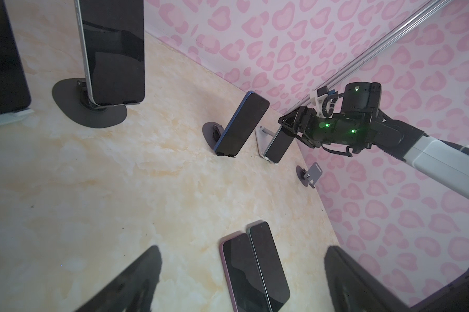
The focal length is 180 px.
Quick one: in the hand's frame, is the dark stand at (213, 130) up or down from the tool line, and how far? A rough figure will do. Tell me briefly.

It's 6 cm down in the gripper's frame.

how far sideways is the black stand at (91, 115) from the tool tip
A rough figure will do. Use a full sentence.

Lining my fingers up with the black stand at (91, 115) takes a sideways move of 22 cm left.

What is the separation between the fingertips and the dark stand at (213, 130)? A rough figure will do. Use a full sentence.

Measured at the fingertips, my distance to the dark stand at (213, 130) is 37 cm.

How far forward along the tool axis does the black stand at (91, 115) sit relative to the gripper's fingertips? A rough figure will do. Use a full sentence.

To be level with the black stand at (91, 115), the gripper must still advance 19 cm.

